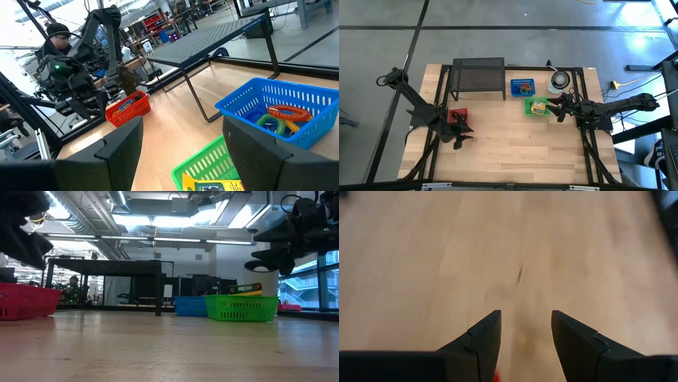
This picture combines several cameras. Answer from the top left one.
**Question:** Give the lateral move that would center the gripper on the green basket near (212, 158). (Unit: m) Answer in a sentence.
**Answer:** The side offset from the fingertips to the green basket near (212, 158) works out to 0.05 metres to the right.

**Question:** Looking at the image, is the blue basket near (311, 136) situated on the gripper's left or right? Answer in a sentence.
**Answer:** To line up with the blue basket near (311, 136), the gripper must shift right.

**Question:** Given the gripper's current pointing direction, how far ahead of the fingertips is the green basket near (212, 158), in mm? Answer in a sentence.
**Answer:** The approach-axis offset between the TCP and the green basket near (212, 158) is 108 millimetres.

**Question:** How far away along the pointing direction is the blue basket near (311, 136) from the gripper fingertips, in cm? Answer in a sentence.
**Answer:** The axial distance from the jaws to the blue basket near (311, 136) is 10 centimetres.

